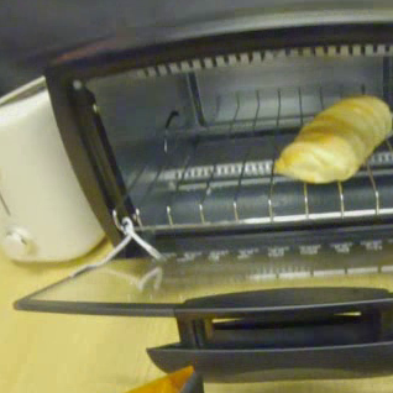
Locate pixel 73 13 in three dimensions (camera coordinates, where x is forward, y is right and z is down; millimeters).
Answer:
(595, -236, -357)

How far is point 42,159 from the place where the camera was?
29.6 cm

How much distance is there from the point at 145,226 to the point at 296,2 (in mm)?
465

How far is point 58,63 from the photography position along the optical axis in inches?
8.73

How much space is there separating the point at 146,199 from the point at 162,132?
0.303ft

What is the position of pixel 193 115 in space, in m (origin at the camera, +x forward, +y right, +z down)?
(0.427, -0.006, -0.100)

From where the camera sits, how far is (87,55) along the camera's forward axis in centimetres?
21.6

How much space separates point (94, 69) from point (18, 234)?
0.19 meters

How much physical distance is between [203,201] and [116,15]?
0.47 metres

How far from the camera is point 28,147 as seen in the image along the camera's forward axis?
289 mm

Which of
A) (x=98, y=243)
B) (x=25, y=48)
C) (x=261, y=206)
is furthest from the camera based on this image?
(x=25, y=48)

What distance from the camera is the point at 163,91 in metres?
0.37

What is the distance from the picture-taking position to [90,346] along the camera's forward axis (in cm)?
23.8

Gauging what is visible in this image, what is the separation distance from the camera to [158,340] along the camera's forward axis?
230 millimetres

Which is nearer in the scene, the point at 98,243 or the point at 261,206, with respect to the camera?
the point at 261,206

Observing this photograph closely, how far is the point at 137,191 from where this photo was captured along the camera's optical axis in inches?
11.91

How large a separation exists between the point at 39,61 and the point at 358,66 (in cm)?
55.0

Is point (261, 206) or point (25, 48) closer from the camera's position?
point (261, 206)

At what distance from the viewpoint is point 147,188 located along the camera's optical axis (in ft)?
1.03

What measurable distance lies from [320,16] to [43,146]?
220 mm

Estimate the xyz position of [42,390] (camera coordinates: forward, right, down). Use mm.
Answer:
(212, -108, 134)

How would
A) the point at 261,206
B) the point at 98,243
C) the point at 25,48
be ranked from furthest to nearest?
1. the point at 25,48
2. the point at 98,243
3. the point at 261,206
